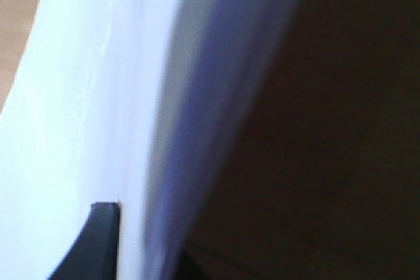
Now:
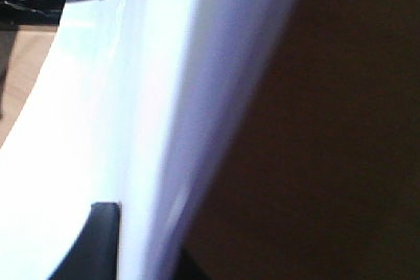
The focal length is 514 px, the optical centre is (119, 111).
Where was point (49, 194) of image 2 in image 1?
[14, 139]
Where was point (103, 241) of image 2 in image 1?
on the gripper
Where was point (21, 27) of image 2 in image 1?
out of view
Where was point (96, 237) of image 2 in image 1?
on the gripper
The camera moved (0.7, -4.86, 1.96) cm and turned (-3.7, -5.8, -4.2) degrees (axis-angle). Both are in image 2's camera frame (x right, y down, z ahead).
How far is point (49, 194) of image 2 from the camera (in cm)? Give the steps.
Match in image 1: (14, 139)
Lens distortion: small
With the camera's turn undone = (14, 139) rotated by (3.7, 5.8, 4.2) degrees = (67, 100)
Disparity in y = 100 - 194 = -94 px
Pixels from centre = 100 - 111 = -11 px
Depth = (focal length × move down - pixels from centre × move ahead) / disparity = (514 × (-4.86) - (-11) × 1.96) / (-94) = (-2498.04 - (-21.56)) / (-94) = -2476.48 / (-94) = 26.3 cm
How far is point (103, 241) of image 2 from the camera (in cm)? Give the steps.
Match in image 1: it moves with the camera, so can't triangulate
Depth by eye ≈ 9.5 cm
